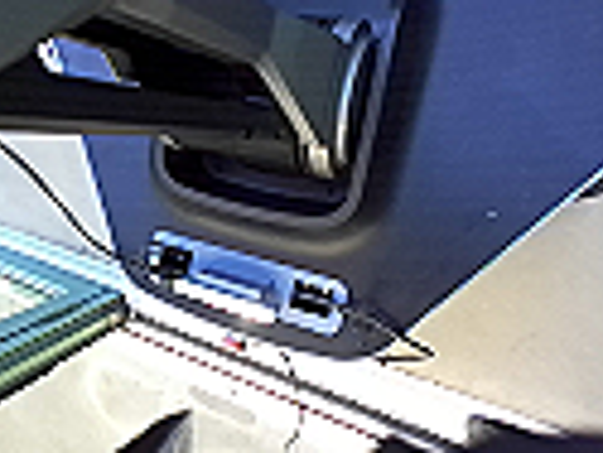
> Which has the larger distance to the camera, the point at (552, 151) or the point at (547, 310)?
In terms of distance to the camera, between the point at (552, 151) and the point at (547, 310) the larger belongs to the point at (547, 310).
> distance from the point at (12, 21) to the point at (359, 175)?
The straight-line distance between the point at (12, 21) and the point at (359, 175) is 28 centimeters.
> Please compute the straight-line distance between the point at (547, 310) and the point at (171, 180).
Taking depth into account, the point at (547, 310) and the point at (171, 180) are 53 centimeters apart.
> Depth to the point at (291, 156), please.
The range from the camera to the point at (291, 156) is 35 centimeters.
> Which lies at the greater depth: the point at (12, 21) or the point at (359, 175)?
Depth comparison of the point at (12, 21) and the point at (359, 175): the farther is the point at (359, 175).
> Roughly how far is the point at (31, 108) from the point at (552, 151) in the actual scene?
The Euclidean distance from the point at (31, 108) to the point at (552, 151) measures 36 centimeters.
> Find the distance between the point at (171, 180) and the camera.
The point at (171, 180) is at a depth of 44 centimeters.
> How far into the scene is the point at (31, 108), counting from the camera?
The point at (31, 108) appears at a camera distance of 15 centimeters.
